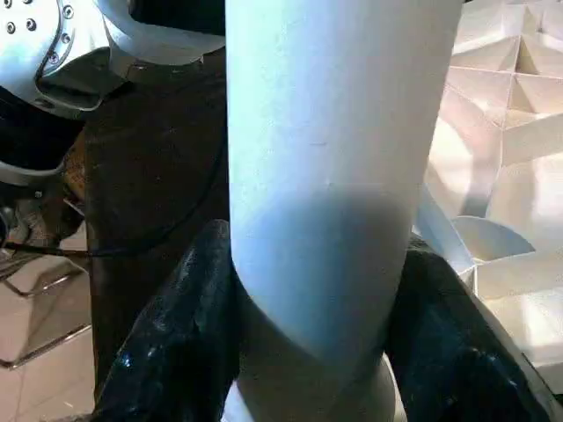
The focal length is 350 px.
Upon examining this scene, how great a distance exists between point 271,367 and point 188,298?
0.03m

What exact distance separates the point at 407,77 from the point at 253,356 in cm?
6.5

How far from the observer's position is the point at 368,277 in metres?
0.07

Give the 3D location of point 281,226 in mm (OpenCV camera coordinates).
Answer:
(0, 2, 65)

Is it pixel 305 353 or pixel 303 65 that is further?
pixel 305 353

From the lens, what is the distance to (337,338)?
0.238 ft

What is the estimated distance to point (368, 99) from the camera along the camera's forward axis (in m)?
0.05

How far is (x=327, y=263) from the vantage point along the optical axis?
65 millimetres

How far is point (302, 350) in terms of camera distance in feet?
0.24

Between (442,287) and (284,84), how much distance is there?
0.172 ft

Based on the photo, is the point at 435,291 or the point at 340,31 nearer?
the point at 340,31

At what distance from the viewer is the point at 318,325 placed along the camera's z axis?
2.78 inches

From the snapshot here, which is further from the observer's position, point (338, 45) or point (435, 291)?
point (435, 291)

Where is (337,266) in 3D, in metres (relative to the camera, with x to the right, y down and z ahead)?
(0.011, 0.010, 0.066)

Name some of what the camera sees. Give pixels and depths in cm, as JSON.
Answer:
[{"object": "tube", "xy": [334, 176], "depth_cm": 5.9}]

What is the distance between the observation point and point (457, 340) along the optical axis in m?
0.06

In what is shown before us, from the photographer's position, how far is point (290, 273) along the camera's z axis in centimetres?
6.7
